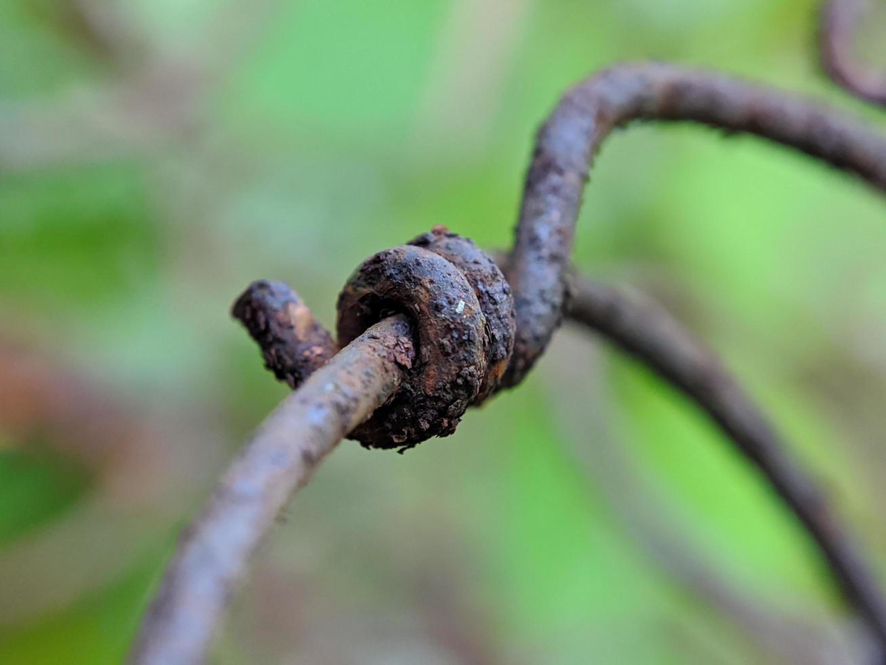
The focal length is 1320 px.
**Question:** Report the depth value at pixel (287, 430).
**Answer:** 5.3 cm

**Question:** Report the depth value at the twisted wire knot at (439, 330).
**Answer:** 6.3 cm

**Question:** Report the depth value at pixel (416, 344).
**Answer:** 6.3 cm

**Question:** Report the depth value at pixel (465, 343).
**Answer:** 6.3 cm

**Question:** Report the depth value at pixel (407, 384).
**Answer:** 6.3 cm

**Question:** How far do you reckon pixel (407, 384) is from pixel (416, 344)?
**Answer:** 0.2 cm

